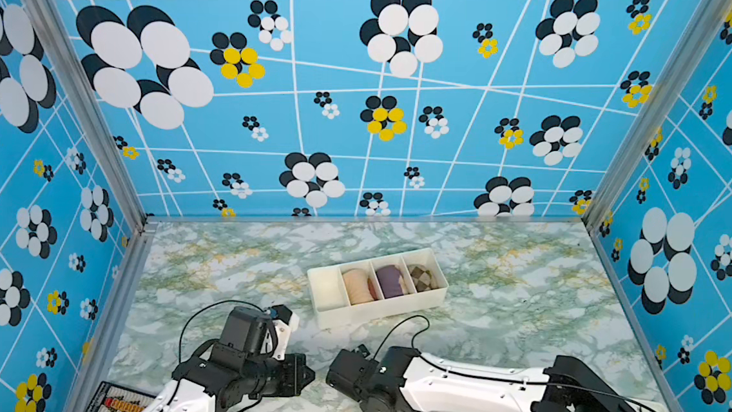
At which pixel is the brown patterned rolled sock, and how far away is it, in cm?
(421, 275), 104.8 cm
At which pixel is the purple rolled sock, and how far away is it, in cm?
(388, 276), 104.8 cm
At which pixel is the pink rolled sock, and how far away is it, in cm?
(359, 290), 101.7 cm
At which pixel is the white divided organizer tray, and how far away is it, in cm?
(354, 285), 102.2 cm
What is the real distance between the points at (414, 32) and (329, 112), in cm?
23.8
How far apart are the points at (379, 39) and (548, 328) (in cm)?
69.2
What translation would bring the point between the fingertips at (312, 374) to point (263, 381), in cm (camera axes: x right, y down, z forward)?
-6.8, -2.1, -12.8
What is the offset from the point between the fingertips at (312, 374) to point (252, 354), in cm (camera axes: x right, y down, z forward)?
-7.9, -6.6, -15.5
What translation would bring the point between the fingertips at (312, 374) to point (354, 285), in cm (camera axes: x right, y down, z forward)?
8.0, -14.8, 18.2
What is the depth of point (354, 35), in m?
0.91
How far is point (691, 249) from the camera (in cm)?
93.0
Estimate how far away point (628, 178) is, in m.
1.11
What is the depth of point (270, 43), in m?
0.92
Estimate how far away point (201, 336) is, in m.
1.02
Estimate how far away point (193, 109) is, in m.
1.02
